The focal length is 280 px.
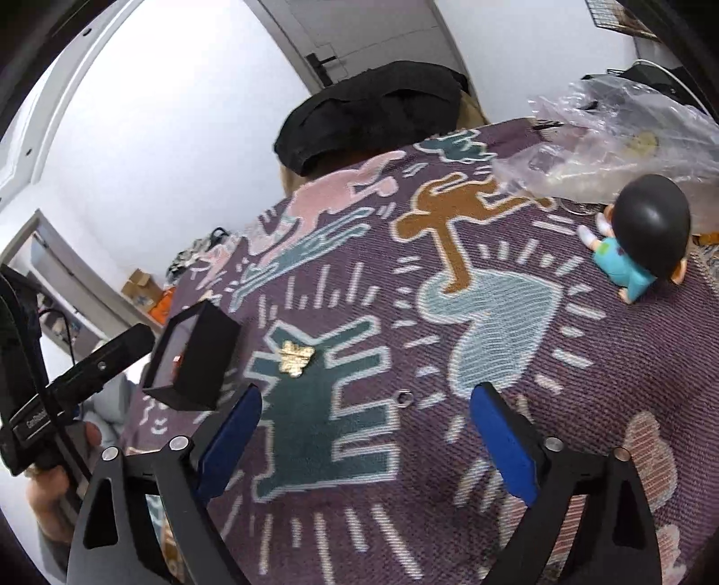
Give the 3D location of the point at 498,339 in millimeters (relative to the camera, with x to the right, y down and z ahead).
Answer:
(90, 20, 170)

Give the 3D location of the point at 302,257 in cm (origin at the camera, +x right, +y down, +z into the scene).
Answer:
(-8.0, -6.8, 35.1)

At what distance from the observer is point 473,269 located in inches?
8.46

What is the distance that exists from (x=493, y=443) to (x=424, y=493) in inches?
3.09

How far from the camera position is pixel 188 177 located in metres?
1.440

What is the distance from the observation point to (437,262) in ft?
0.781

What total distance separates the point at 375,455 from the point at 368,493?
2.6 cm

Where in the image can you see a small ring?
(404,397)

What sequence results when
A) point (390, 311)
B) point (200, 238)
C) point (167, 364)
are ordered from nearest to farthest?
point (390, 311), point (167, 364), point (200, 238)

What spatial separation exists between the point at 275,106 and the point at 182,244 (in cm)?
129.9

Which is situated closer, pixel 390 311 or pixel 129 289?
pixel 390 311

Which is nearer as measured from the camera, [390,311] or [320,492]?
[320,492]

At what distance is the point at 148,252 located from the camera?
71.72 inches

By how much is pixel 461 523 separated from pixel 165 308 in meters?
2.830

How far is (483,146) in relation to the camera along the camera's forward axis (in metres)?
0.322

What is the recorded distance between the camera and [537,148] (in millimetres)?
223

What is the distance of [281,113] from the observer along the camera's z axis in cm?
126.1

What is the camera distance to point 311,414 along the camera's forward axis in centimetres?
20.2
